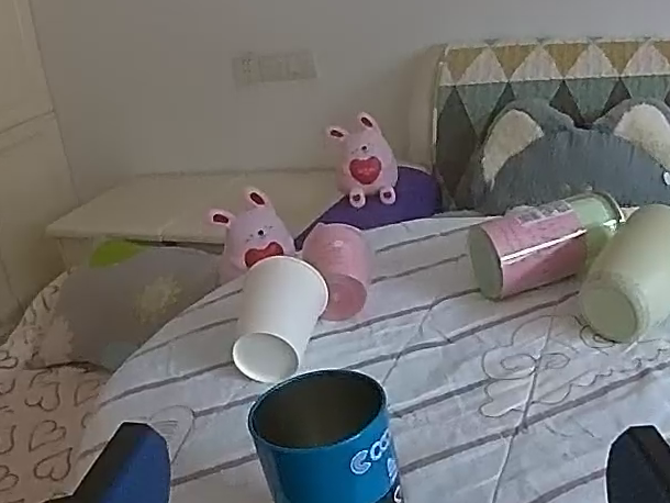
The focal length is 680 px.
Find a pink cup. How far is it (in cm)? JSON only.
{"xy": [343, 267], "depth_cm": 57.8}
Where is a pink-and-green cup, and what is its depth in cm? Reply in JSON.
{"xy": [542, 239], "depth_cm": 56.3}
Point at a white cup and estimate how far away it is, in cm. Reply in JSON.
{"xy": [278, 320], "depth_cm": 50.8}
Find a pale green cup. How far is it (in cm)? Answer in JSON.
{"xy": [640, 270], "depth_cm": 48.0}
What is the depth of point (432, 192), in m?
1.32
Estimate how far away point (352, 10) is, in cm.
155.4
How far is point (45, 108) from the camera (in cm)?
208.6
